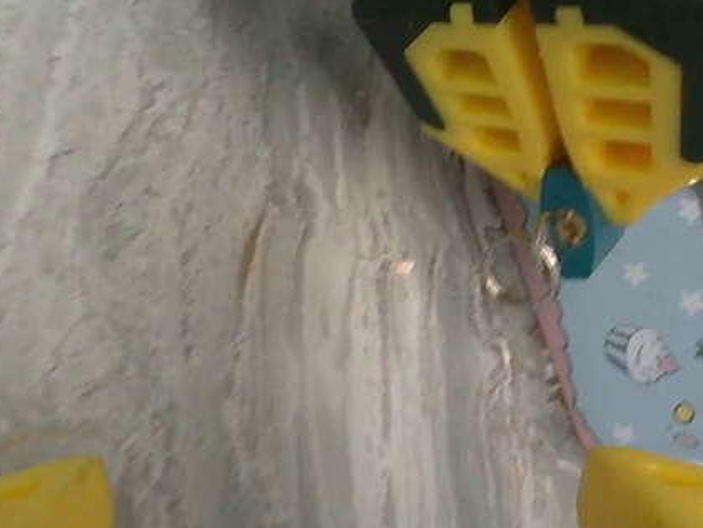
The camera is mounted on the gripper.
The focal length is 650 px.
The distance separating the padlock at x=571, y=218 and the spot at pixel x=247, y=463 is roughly 0.08 m.
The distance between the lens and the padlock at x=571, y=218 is 0.13 m.
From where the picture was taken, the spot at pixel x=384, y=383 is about 0.16 m away.
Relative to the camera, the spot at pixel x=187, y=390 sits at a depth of 0.13 m.
